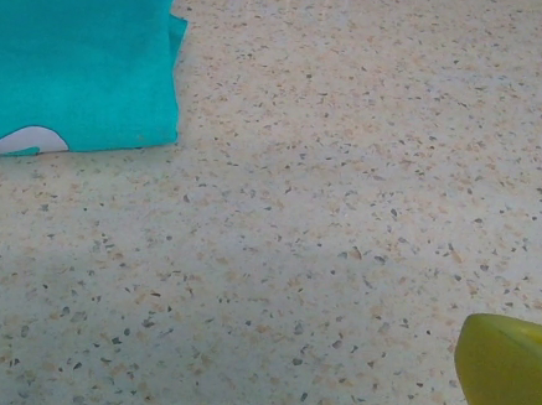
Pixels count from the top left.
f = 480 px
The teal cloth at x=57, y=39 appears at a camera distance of 21 cm.
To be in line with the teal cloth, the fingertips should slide 7 cm to the left.
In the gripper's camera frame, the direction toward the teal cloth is up.
